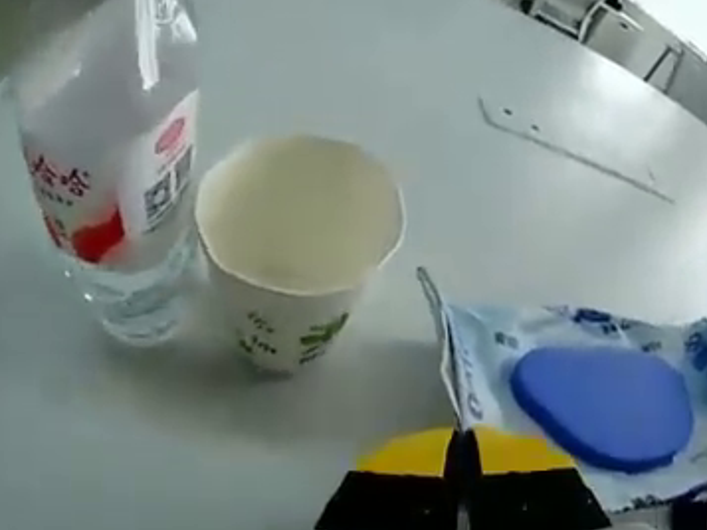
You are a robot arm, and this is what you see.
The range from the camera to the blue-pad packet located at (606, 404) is 14.9 cm.
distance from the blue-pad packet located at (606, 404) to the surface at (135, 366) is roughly 20.2 cm
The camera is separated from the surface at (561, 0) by 235.3 cm.
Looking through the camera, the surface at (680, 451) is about 13.5 cm away.
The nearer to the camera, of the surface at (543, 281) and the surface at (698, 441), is the surface at (698, 441).
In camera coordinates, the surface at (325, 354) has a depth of 18.8 cm.
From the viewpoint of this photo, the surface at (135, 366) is 16.0 cm away.
